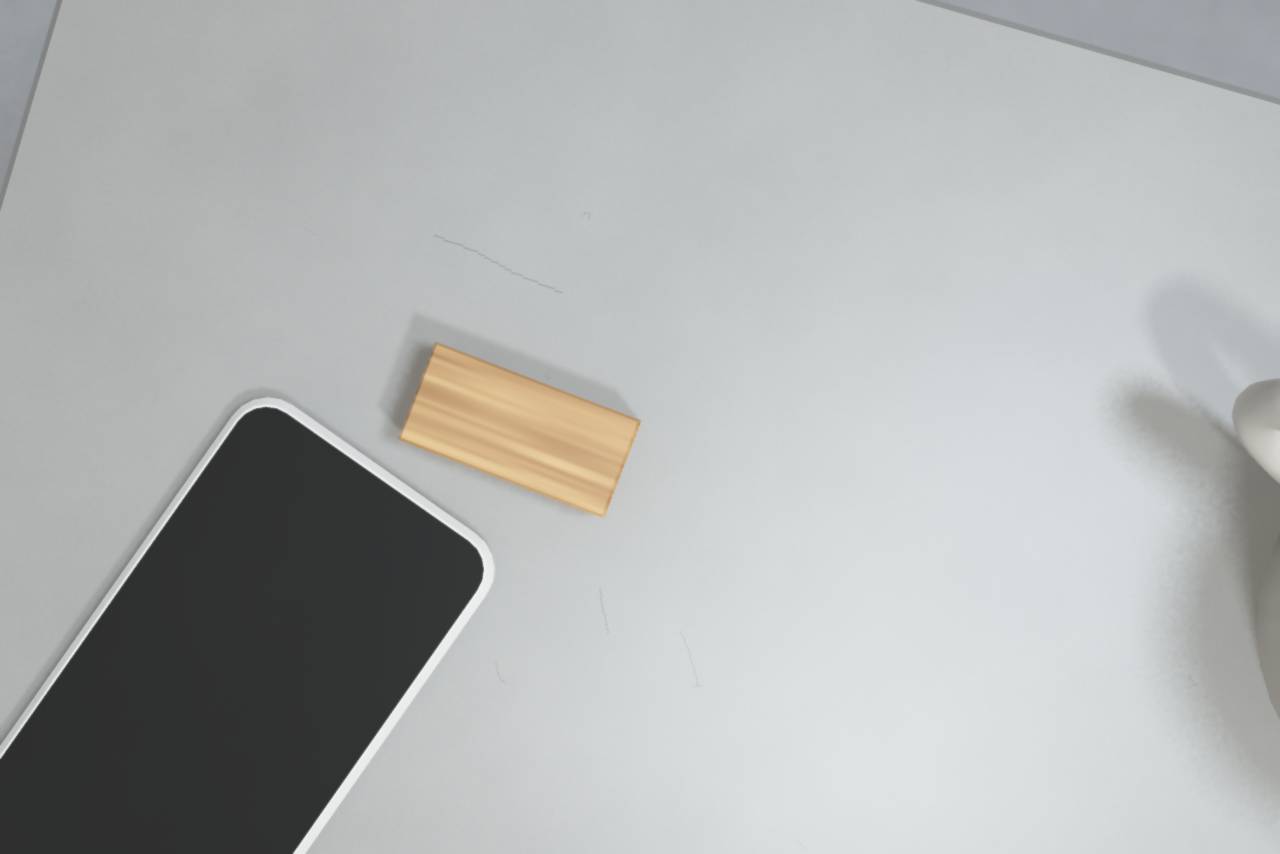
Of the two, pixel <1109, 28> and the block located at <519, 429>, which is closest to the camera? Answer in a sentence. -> Between pixel <1109, 28> and the block located at <519, 429>, the one more in the foreground is the block located at <519, 429>.
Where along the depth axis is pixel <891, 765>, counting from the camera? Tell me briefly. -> From the lens, pixel <891, 765> is about 37.5cm away.
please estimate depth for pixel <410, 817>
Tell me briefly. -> The camera sees pixel <410, 817> at a depth of 37.5cm.
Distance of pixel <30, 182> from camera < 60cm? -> Yep
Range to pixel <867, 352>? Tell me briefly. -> Pixel <867, 352> has a depth from the camera of 37.6cm.
